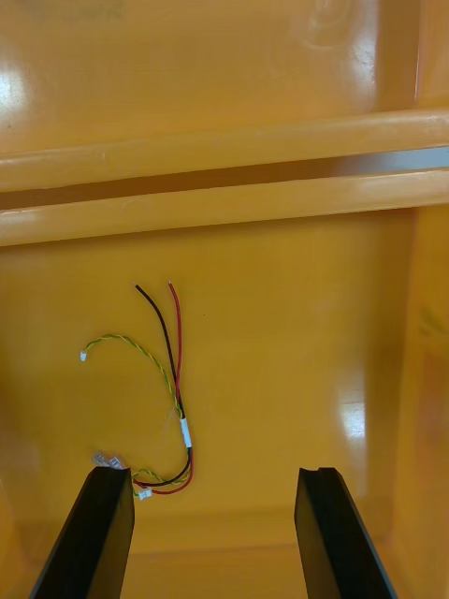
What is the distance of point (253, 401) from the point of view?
260 millimetres

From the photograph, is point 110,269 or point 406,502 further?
point 406,502

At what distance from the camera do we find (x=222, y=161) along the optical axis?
151 mm

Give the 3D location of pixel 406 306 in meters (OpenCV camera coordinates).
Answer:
(0.123, 0.005, 0.239)

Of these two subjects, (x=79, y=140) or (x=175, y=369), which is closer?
(x=79, y=140)

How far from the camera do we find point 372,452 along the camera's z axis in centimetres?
27.6

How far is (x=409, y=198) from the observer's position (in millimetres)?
157

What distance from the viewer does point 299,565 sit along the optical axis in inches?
11.47

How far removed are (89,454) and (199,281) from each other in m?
0.158

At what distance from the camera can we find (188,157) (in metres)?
0.150

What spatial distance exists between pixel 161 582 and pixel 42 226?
29.3 centimetres

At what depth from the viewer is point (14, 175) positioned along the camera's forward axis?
5.95 inches

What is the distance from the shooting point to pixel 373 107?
20.3cm

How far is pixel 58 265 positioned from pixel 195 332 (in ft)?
0.313

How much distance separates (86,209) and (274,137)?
0.271 ft

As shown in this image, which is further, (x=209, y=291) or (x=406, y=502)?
(x=406, y=502)

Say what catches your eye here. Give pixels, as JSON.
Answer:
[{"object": "cable", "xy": [172, 393]}]

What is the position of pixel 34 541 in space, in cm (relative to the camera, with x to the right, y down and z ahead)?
(-15.0, 20.0, 30.1)
